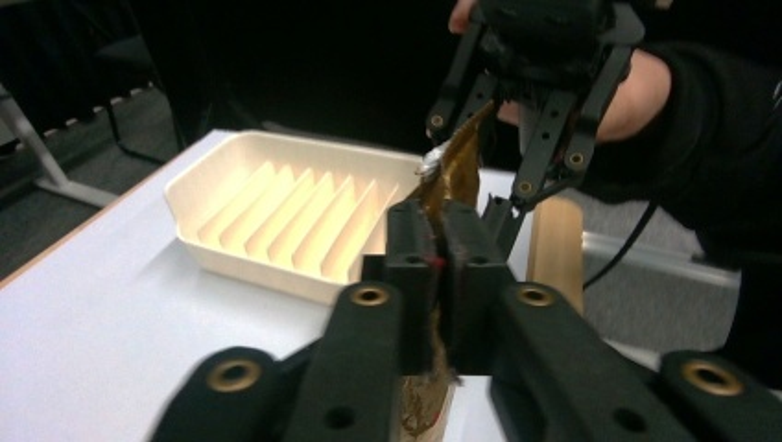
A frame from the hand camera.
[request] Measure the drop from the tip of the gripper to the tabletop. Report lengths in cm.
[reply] 22.6 centimeters
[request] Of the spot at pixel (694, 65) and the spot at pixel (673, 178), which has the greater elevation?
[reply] the spot at pixel (694, 65)
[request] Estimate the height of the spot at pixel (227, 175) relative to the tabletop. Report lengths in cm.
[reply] 6.2 centimeters
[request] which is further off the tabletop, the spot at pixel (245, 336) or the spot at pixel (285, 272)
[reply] the spot at pixel (285, 272)
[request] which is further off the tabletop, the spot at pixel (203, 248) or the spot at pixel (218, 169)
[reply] the spot at pixel (218, 169)
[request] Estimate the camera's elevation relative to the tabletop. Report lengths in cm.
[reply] 30.6 centimeters
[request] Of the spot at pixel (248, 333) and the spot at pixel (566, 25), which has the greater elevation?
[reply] the spot at pixel (566, 25)
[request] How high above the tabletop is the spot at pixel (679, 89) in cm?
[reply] 20.9 centimeters
